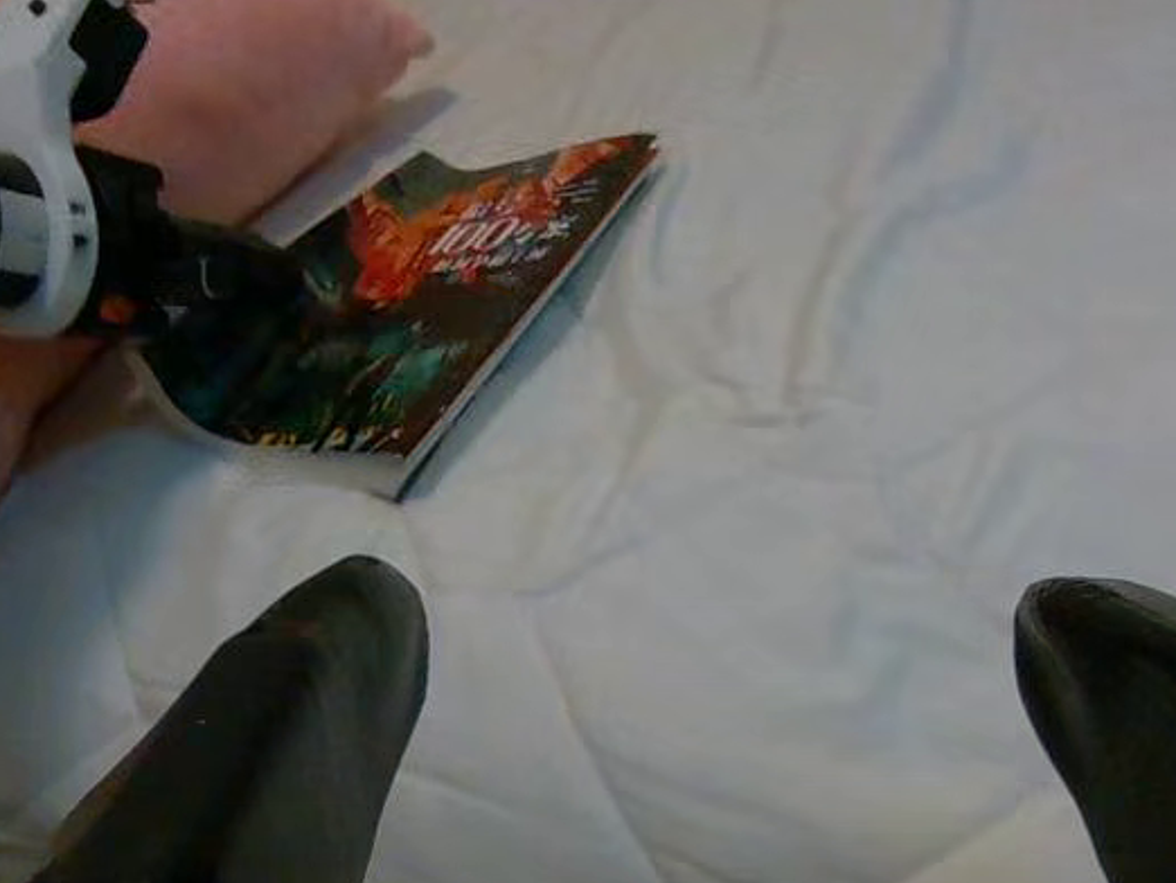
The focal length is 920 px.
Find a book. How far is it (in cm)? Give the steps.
Location: (438, 264)
Edges: (226, 449), (656, 155)
Apparent size = √((656 - 226)² + (449 - 155)²) = 521 px
Physical size ≈ 22.0 cm
Depth = focal length × physical size / apparent size = 920 × 22.0 / 521 = 38.8 cm
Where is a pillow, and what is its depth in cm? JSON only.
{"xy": [253, 79], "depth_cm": 43.1}
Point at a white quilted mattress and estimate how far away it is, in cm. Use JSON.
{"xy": [983, 298], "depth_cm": 30.8}
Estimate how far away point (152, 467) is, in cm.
35.3
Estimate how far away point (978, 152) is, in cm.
36.6
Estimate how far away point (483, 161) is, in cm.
45.2
